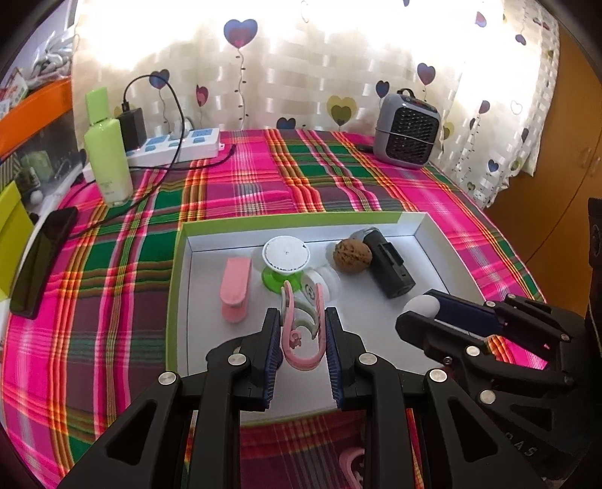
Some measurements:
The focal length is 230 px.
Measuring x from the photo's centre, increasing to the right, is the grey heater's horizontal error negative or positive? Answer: positive
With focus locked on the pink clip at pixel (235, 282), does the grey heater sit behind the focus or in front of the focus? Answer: behind the focus
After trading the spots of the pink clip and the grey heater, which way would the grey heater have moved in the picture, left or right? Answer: left
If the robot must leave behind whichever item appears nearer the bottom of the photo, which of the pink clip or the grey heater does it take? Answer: the grey heater
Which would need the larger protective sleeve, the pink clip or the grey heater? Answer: the grey heater
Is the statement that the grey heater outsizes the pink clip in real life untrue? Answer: no
